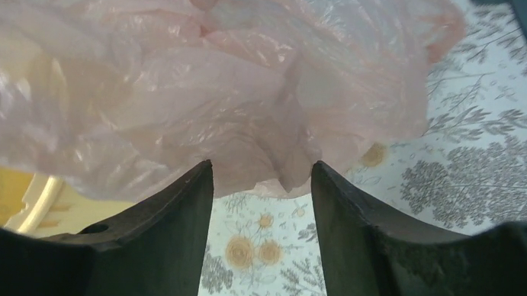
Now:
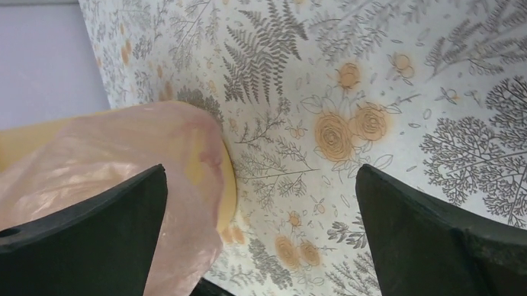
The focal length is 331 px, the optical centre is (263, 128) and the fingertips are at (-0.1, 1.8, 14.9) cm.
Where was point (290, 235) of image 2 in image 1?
[253, 235]
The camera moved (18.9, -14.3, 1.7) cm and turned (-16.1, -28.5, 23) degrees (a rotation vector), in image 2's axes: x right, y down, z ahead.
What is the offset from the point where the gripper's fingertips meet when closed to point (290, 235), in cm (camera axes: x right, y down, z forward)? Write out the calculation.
In image 1: (253, 235)
Lens distortion: small
Without the rotation = (253, 235) rotated by (16.1, 28.5, -23) degrees = (452, 106)
Disparity in x = 452 − 290 = 162 px
Pixels from centre = 452 − 263 = 189 px
Depth = (focal length × move right − pixels from centre × move ahead) / disparity = (331 × 18.9 − 189 × 1.7) / 162 = (6255.9 − 321.3) / 162 = 5934.6 / 162 = 36.6 cm
Right of the camera = (x − centre x) × depth / focal length = (290 − 263) × 36.6 / 331 = 3.0 cm
Down from the camera = (y − centre y) × depth / focal length = (235 − 128) × 36.6 / 331 = 11.8 cm
Offset = (right, down, depth) − fingertips = (3.0, 11.8, 36.6) − (-0.1, 1.8, 14.9) = (3.1, 10.0, 21.7) cm
Would the fingertips close on that exact spot? no
